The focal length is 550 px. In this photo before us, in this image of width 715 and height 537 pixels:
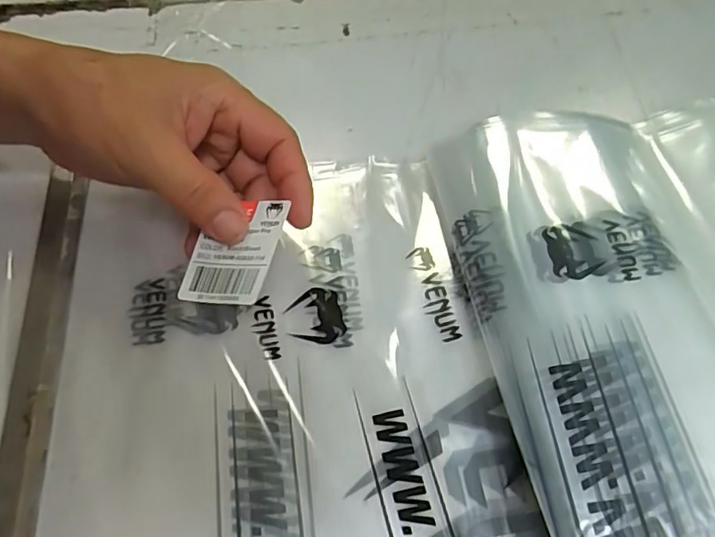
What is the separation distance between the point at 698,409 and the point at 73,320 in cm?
30.0

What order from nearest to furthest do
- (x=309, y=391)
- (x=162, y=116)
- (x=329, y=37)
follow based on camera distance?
(x=162, y=116), (x=309, y=391), (x=329, y=37)

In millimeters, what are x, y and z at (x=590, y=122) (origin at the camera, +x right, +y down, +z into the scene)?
(136, -85, 322)

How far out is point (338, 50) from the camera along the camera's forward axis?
1.262 feet

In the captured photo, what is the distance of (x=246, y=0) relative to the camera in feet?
1.305

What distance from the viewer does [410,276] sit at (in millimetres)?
307

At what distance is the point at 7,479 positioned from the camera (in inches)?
9.61

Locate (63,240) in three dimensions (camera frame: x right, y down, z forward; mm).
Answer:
(-159, -15, 300)

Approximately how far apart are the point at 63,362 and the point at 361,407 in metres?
0.148

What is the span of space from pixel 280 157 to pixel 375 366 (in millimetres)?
113

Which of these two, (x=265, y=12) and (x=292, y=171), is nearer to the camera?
(x=292, y=171)

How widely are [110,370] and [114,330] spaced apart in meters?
0.021

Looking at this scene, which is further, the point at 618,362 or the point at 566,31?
the point at 566,31

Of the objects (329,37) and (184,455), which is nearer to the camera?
(184,455)

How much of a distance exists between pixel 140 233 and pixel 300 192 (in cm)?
10.5

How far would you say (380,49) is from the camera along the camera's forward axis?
0.385 metres

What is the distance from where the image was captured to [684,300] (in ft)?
0.888

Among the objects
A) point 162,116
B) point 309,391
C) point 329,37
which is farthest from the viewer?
point 329,37

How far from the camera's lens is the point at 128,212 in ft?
1.045

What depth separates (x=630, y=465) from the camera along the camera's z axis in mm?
232

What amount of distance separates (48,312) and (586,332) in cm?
26.8

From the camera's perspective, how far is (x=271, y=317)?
0.955 ft

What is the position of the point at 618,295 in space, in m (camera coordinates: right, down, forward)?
(0.127, 0.013, 0.269)
